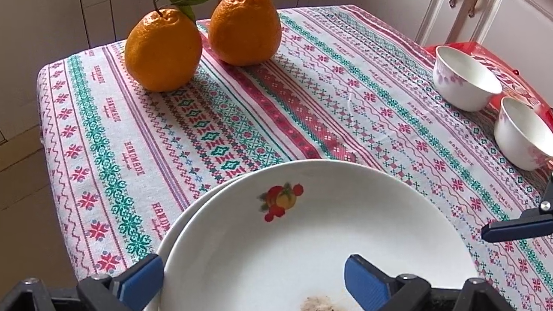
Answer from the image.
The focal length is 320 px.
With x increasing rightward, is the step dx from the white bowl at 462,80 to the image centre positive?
No

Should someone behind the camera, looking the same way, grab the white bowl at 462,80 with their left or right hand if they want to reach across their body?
Left

